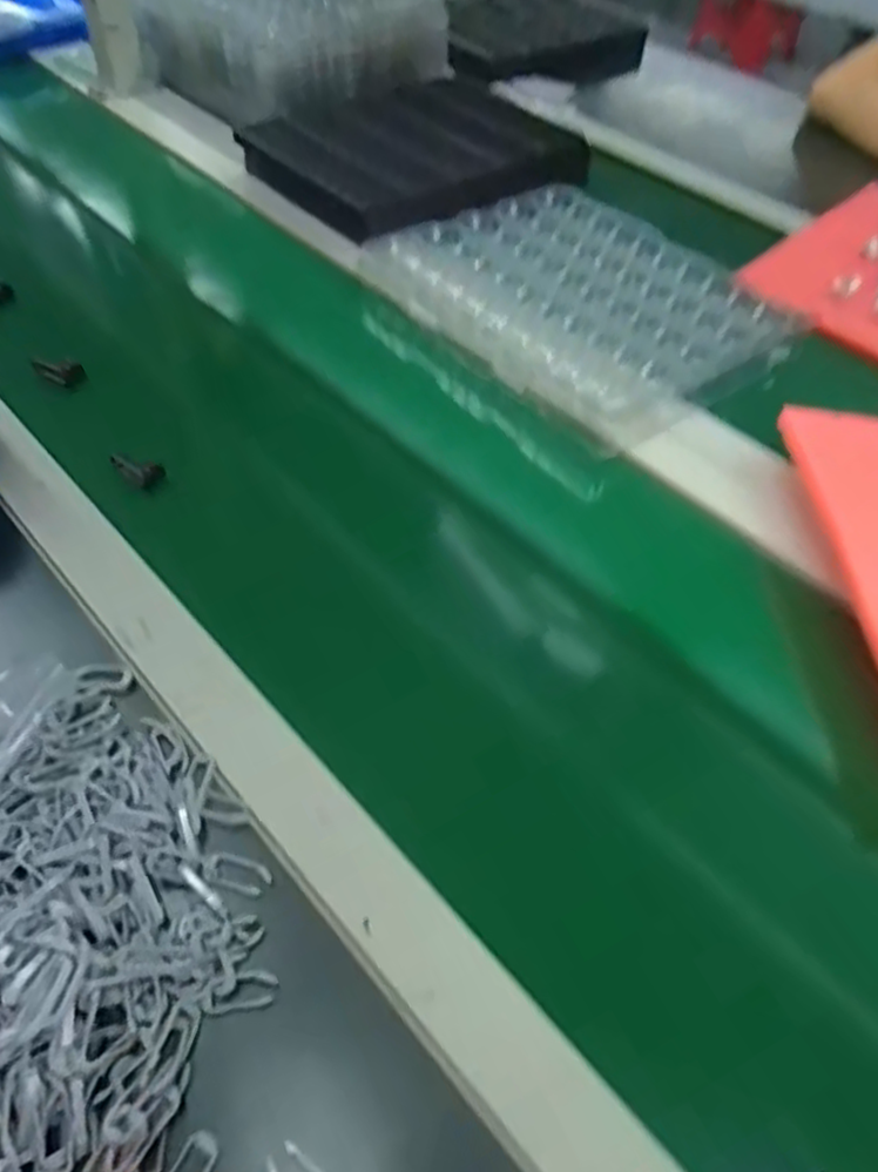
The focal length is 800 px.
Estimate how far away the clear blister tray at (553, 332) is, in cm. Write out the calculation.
Opposite edges: (359, 265), (803, 329)
Actual span ≈ 37.7 cm
Span in the image = √((803 - 359)² + (329 - 265)²) = 449 px
Depth = focal length × actual span / span in the image = 800 × 37.7 / 449 = 67.2 cm
